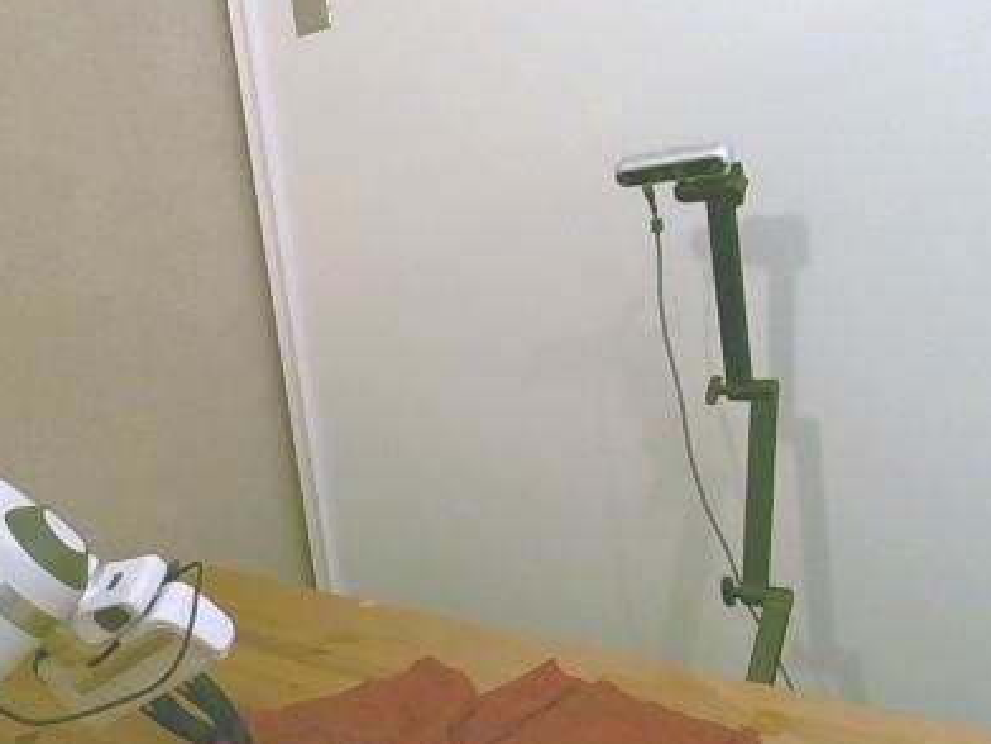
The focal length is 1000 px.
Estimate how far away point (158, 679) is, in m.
0.89
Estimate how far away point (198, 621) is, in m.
0.85
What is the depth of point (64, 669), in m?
0.91
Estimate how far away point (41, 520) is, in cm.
76.2
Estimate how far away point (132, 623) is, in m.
0.84
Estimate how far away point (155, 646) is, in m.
0.87
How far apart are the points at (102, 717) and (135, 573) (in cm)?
17.4
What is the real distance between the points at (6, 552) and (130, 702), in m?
0.24
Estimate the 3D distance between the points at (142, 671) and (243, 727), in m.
0.11
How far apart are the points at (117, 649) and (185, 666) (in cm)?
6.1
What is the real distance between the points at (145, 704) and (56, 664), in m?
0.09
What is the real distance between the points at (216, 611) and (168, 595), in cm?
4.5
